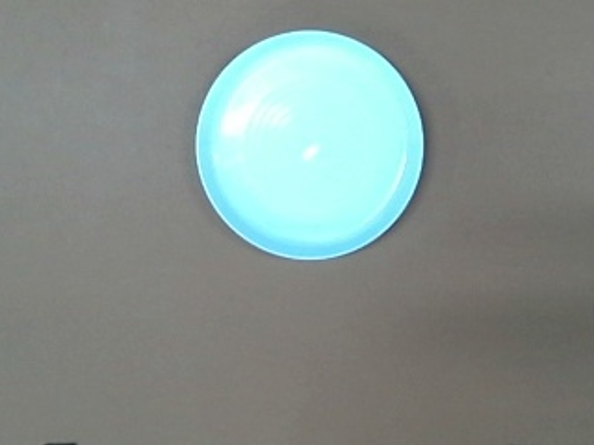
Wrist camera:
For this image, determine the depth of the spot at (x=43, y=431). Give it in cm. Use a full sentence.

From the viewpoint of this photo, the spot at (x=43, y=431) is 64.8 cm away.

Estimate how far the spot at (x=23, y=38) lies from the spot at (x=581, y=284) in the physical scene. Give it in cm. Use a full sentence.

The estimated distance from the spot at (x=23, y=38) to the spot at (x=581, y=284) is 51.4 cm.

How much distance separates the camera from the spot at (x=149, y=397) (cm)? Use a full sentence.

The camera is separated from the spot at (x=149, y=397) by 63.6 cm.

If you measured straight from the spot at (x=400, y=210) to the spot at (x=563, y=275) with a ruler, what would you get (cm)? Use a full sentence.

Measured in 3D, the distance from the spot at (x=400, y=210) to the spot at (x=563, y=275) is 14.9 cm.

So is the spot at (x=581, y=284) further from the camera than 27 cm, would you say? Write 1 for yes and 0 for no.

1

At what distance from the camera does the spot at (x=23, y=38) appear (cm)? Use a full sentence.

The range from the camera to the spot at (x=23, y=38) is 61.7 cm.

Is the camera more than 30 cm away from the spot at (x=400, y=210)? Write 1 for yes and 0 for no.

1

